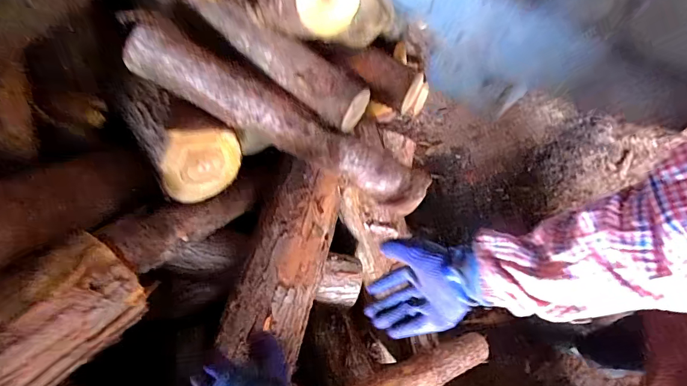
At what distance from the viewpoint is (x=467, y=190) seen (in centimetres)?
129.4

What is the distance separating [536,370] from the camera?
3.371 feet

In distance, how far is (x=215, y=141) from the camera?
610 mm

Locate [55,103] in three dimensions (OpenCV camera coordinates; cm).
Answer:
(-40.7, -12.7, 58.2)

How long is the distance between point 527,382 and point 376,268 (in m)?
0.53

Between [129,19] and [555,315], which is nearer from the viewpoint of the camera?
[555,315]

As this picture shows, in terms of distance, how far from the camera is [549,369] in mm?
1017

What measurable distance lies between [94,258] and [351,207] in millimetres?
512

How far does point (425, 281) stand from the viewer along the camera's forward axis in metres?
0.49

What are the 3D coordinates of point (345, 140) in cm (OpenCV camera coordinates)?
(0.3, -8.2, 64.6)

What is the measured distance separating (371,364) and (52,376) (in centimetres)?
52.8

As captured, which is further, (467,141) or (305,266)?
(467,141)

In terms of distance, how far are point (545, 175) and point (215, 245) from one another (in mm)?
1060

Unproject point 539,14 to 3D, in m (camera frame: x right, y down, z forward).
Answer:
(0.150, -0.136, 0.314)

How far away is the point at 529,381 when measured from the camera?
101.9cm

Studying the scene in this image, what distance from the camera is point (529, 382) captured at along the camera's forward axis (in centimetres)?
101.9

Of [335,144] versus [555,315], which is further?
[335,144]

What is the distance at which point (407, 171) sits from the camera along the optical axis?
696 millimetres

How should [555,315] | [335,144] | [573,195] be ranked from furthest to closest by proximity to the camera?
[573,195]
[335,144]
[555,315]

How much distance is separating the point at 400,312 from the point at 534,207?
0.90m

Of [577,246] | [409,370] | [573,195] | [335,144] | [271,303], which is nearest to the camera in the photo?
[577,246]

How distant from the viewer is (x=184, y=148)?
58.7 cm

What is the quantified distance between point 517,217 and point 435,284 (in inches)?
35.01
